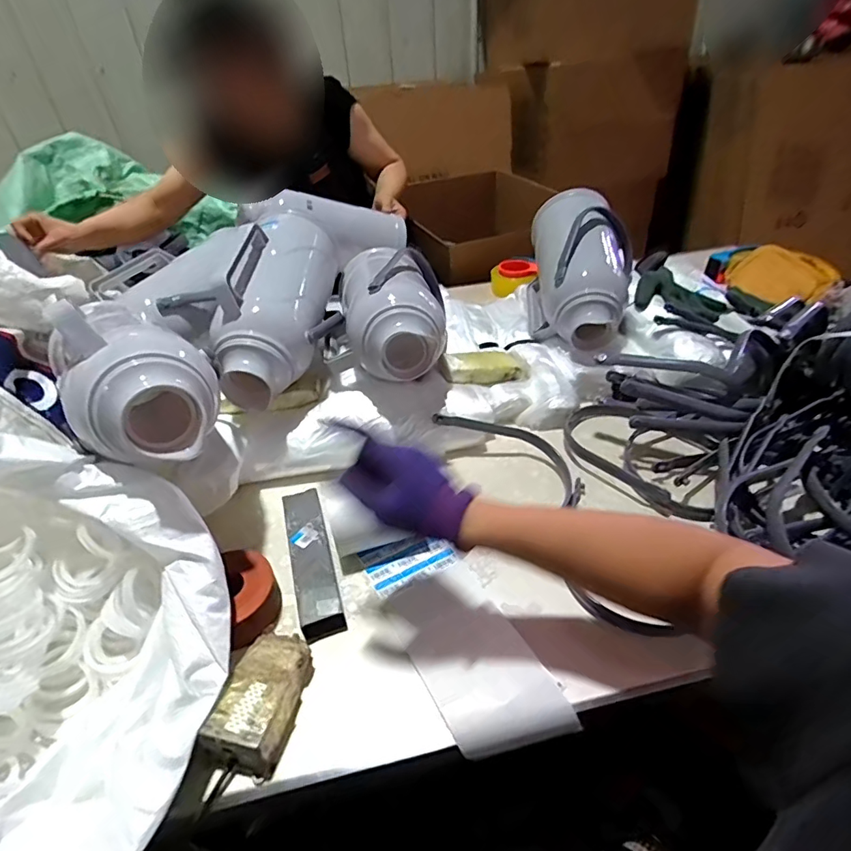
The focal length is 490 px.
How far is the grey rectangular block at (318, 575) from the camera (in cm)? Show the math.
Edge pixels: (303, 491), (324, 638)
Actual size ≈ 18.2 cm
Size in pixels = √((324 - 303)² + (638 - 491)²) = 148 px
Depth = focal length · actual size / size in pixels = 490 · 18.2 / 148 = 60.3 cm
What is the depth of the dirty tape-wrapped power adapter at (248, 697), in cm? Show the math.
Edge pixels: (294, 634), (234, 771)
Actual size ≈ 14.3 cm
Size in pixels = √((294 - 234)² + (771 - 634)²) = 150 px
Depth = focal length · actual size / size in pixels = 490 · 14.3 / 150 = 46.7 cm
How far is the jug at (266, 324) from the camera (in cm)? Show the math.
Edge pixels: (297, 215), (241, 408)
Actual size ≈ 29.9 cm
Size in pixels = √((297 - 241)² + (408 - 215)²) = 201 px
Depth = focal length · actual size / size in pixels = 490 · 29.9 / 201 = 72.9 cm
